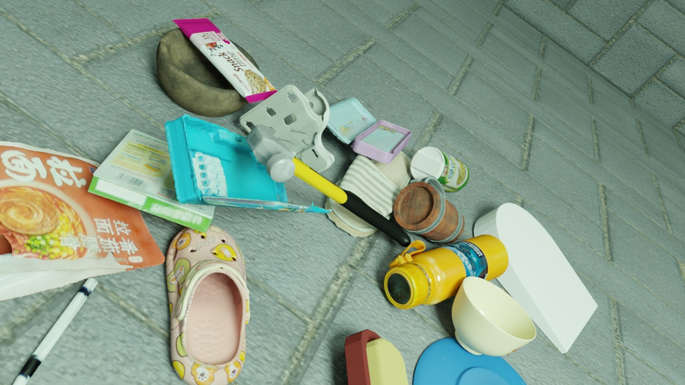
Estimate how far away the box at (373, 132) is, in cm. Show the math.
Edge pixels: (330, 107), (401, 150)
Physical size ≈ 15.4 cm
Size in the image = √((401 - 330)² + (150 - 107)²) = 83 px
Focal length ≈ 490 px
Depth = focal length · physical size / size in the image = 490 · 15.4 / 83 = 90.9 cm
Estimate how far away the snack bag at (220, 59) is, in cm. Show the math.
Edge pixels: (190, 18), (265, 99)
Physical size ≈ 17.2 cm
Size in the image = √((265 - 190)² + (99 - 18)²) = 110 px
Depth = focal length · physical size / size in the image = 490 · 17.2 / 110 = 76.6 cm
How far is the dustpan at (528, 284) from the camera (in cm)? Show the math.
Edge pixels: (488, 212), (579, 334)
Physical size ≈ 28.3 cm
Size in the image = √((579 - 488)² + (334 - 212)²) = 152 px
Depth = focal length · physical size / size in the image = 490 · 28.3 / 152 = 91.2 cm
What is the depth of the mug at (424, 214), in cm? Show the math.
Edge pixels: (393, 215), (462, 215)
Physical size ≈ 11.4 cm
Size in the image = 462 - 393 = 69 px
Depth = focal length · physical size / size in the image = 490 · 11.4 / 69 = 81.0 cm
